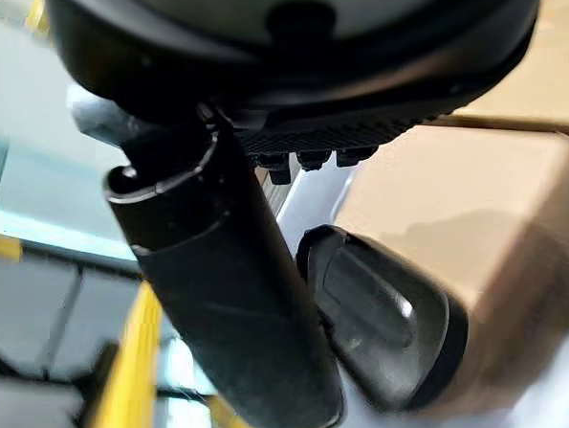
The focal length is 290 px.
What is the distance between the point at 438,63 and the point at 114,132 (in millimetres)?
61

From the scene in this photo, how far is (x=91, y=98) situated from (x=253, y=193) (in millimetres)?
36

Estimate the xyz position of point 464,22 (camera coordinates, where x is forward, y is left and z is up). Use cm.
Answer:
(4.7, -2.9, 3.0)

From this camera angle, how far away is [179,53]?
0.156ft

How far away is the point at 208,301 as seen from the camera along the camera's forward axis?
66mm

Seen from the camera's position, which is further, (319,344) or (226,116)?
(319,344)

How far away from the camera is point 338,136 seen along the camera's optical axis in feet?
0.246

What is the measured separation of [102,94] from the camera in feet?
0.177

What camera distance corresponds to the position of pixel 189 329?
0.069m

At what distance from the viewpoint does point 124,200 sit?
0.056 m

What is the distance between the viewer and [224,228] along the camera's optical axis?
6.0 cm

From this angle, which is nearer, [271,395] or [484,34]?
[484,34]

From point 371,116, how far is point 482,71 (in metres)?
0.020

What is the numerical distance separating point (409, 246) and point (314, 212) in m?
0.195

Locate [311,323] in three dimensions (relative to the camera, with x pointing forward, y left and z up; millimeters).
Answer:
(75, -7, -29)

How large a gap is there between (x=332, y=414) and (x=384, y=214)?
0.994 feet

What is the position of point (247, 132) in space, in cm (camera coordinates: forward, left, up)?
(6.6, 0.8, 1.9)

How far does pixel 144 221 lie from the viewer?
0.187ft

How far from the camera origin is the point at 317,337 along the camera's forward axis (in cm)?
7.7

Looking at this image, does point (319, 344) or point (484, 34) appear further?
point (319, 344)

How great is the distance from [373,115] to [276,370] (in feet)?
0.221
